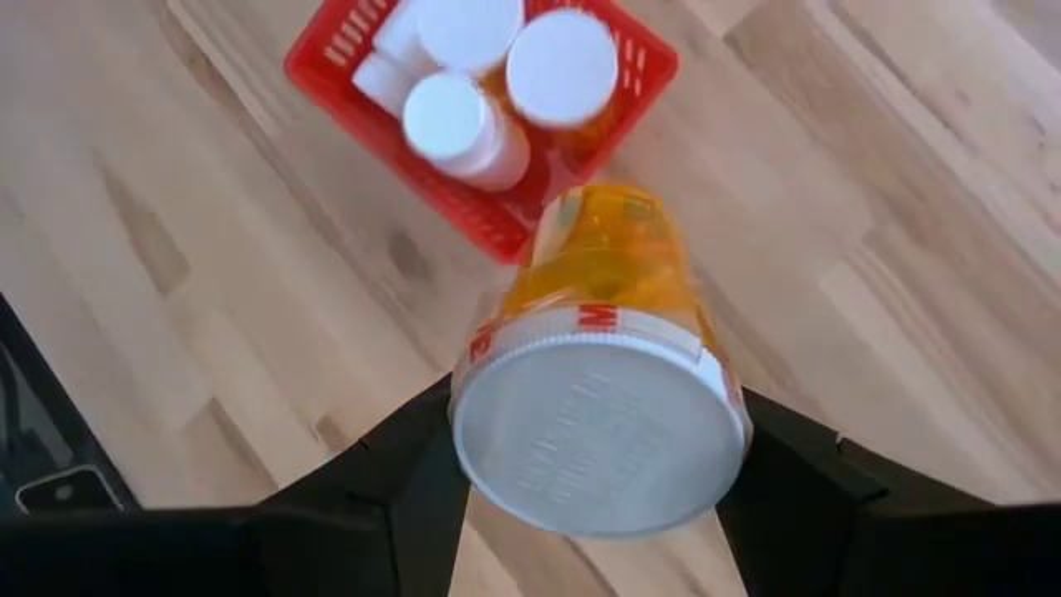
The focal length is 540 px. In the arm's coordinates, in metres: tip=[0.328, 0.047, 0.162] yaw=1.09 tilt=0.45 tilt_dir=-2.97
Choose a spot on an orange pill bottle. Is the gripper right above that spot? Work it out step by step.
Orange pill bottle: at (615, 266)
Where the gripper would land: (590, 391)
Offset right in the image ~ 0.008 m
Offset up in the image ~ 0.023 m
Image right, in the arm's axes = (cos(yaw), sin(yaw)) = (cos(1.09), sin(1.09)) = (0.462, 0.887)
Image up, in the arm's axes = (-sin(yaw), cos(yaw)) = (-0.887, 0.462)
Move = offset right * image right + offset up * image up = 0.008 * (0.462, 0.887) + 0.023 * (-0.887, 0.462) = (-0.017, 0.018) m
Target = tip + move = (0.328, 0.047) + (-0.017, 0.018) = (0.311, 0.065) m
Length of the move = sqrt((-0.017)**2 + 0.018**2) = 0.025 m
Lined up (within 0.02 m)? 0.025 >= 0.02, so no
